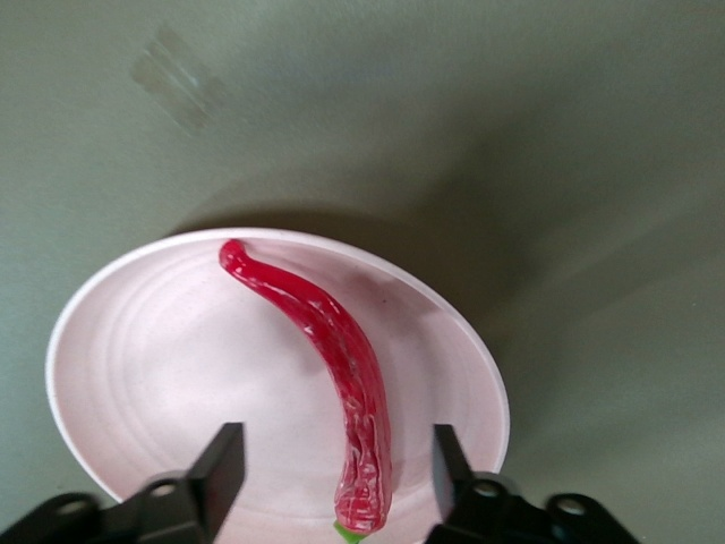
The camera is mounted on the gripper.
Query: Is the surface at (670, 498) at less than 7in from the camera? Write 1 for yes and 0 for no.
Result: 0
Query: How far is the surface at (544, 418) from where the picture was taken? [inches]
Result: 8.3in or so.
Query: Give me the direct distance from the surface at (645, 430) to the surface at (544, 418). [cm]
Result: My estimate is 4.9cm.
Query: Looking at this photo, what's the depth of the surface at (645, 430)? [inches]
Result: Close to 8.3in.
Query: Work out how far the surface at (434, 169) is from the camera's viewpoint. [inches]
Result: Roughly 6.2in.
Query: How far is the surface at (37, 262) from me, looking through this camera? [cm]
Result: About 18.5cm from the camera.
